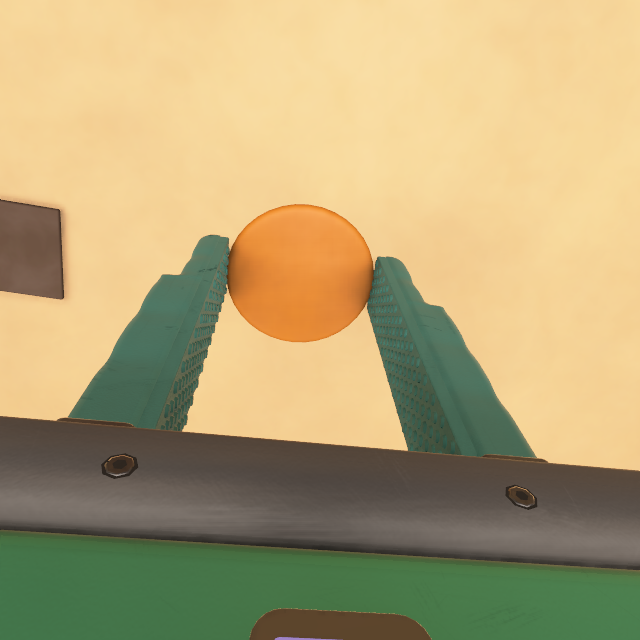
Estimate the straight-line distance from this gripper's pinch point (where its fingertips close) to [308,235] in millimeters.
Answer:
19

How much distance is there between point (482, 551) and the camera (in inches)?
2.58

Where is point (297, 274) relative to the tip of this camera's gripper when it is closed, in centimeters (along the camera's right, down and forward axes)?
(-0.1, 0.1, -0.5)

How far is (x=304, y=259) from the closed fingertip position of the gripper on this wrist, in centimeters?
1.0

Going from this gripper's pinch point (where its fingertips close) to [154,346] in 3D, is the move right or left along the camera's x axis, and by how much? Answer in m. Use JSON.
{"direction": "left", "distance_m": 0.031}

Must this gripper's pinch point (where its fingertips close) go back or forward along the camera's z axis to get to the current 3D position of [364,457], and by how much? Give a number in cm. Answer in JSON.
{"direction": "back", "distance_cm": 12.9}

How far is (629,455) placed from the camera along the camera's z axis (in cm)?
61.8

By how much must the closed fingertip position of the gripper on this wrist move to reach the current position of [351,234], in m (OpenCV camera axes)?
(0.020, -0.014, -0.012)

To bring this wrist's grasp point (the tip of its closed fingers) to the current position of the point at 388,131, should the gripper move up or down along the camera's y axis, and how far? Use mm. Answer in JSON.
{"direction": "up", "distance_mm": 144}

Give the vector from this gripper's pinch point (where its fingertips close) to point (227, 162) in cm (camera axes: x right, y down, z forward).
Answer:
(-7.3, -11.9, 23.4)

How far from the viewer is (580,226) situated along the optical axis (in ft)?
1.580

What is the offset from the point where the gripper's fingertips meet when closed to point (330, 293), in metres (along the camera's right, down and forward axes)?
(0.012, 0.008, -0.001)

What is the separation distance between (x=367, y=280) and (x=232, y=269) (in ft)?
0.178

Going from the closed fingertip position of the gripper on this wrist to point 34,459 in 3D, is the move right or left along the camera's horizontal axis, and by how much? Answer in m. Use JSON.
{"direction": "left", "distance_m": 0.031}

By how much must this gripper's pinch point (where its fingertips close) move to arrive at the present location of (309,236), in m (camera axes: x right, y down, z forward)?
(0.004, -0.013, -0.012)

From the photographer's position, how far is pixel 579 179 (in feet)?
1.512

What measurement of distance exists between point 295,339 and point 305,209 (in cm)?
5.6

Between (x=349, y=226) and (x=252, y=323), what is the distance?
57 mm

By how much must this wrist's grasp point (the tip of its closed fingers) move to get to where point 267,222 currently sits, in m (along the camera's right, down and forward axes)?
(-0.012, -0.018, -0.015)

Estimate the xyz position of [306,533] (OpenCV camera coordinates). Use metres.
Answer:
(-0.002, 0.027, 0.064)
